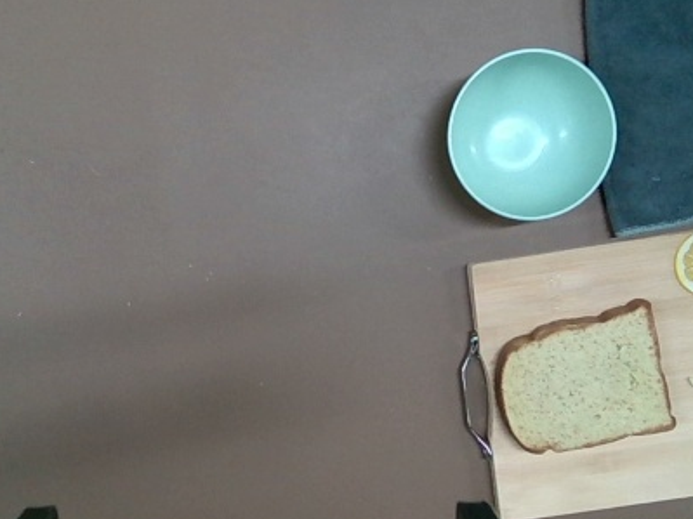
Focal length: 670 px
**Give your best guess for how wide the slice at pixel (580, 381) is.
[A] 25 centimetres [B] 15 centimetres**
[B] 15 centimetres

